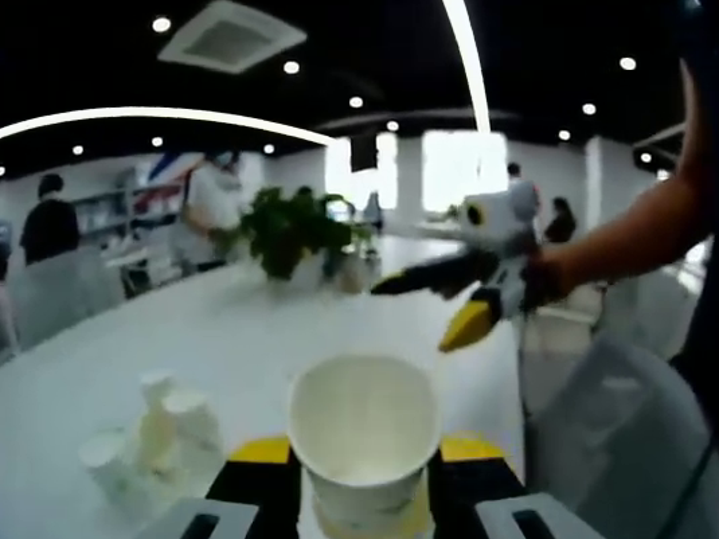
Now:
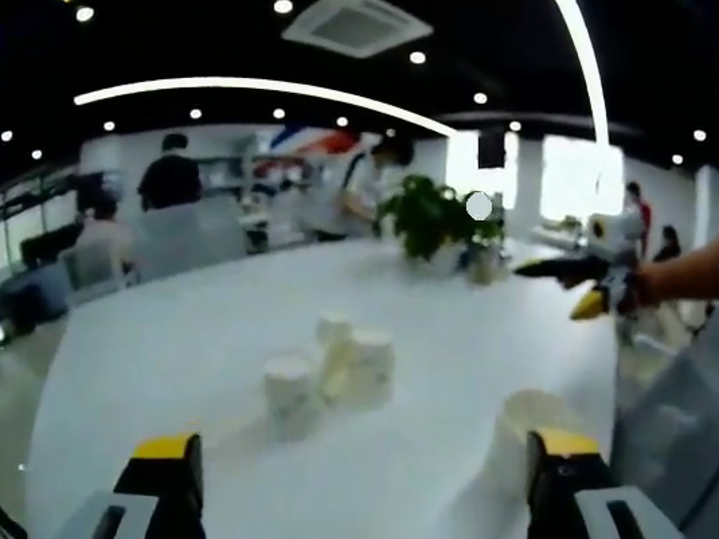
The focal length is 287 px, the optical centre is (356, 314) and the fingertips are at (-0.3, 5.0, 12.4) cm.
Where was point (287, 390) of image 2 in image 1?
[106, 475]
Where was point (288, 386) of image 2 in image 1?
[104, 471]
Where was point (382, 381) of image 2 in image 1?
[207, 448]
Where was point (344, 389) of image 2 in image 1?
[177, 459]
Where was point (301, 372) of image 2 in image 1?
[112, 456]
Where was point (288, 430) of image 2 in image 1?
[131, 510]
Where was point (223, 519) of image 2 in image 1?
out of view
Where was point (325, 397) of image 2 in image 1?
[157, 472]
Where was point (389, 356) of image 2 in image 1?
[205, 421]
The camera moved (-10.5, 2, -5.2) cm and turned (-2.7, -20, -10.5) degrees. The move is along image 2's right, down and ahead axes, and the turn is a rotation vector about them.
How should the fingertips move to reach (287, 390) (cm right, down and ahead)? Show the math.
Match in image 1: (106, 475)
Lens distortion: too large to triangulate
Depth ≈ 26.3 cm
Right of the camera ≈ -6.6 cm
Down from the camera ≈ 7.3 cm
Offset = (right, down, depth) - fingertips = (-6.6, 7.3, 26.3) - (-0.3, 5.0, 12.4) = (-6.3, 2.3, 13.9) cm
Between the fingers? no
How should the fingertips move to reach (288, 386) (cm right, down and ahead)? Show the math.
Match in image 1: (104, 471)
Lens distortion: too large to triangulate
Depth ≈ 26.2 cm
Right of the camera ≈ -6.5 cm
Down from the camera ≈ 6.9 cm
Offset = (right, down, depth) - fingertips = (-6.5, 6.9, 26.2) - (-0.3, 5.0, 12.4) = (-6.2, 1.9, 13.8) cm
Between the fingers? no
